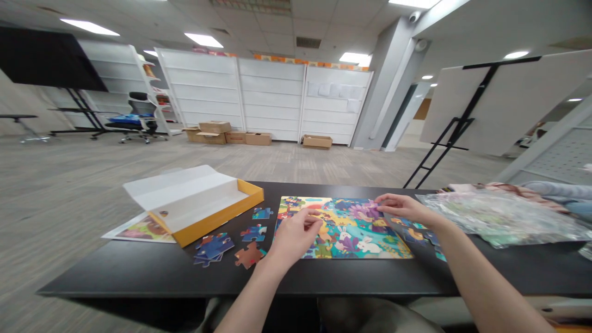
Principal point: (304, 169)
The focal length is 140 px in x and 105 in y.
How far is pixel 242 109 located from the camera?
263.2 cm

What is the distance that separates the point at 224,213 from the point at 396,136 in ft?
11.942

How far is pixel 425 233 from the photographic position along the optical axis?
0.380m

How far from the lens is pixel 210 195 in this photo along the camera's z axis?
40.6 centimetres

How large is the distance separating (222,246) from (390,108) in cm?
337.1

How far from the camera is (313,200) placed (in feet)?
1.553

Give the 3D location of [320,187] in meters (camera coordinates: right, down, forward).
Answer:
(0.185, 0.287, 1.686)

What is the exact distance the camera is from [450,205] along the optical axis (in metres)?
0.476

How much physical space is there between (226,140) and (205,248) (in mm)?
2917

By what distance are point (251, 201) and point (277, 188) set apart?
45.42 inches

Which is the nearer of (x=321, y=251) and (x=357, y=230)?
(x=321, y=251)

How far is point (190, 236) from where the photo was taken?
11.67 inches

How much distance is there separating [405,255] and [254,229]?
13.70 inches

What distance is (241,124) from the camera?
2832mm

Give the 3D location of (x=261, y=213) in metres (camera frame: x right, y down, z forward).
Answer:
(-0.122, 0.165, 0.401)

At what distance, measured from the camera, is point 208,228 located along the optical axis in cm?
32.2

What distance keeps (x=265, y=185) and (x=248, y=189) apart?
1.105m

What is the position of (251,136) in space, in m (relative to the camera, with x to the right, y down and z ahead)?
(-1.025, -0.812, 2.715)

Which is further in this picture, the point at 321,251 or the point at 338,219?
the point at 338,219

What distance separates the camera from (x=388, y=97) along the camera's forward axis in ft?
8.022
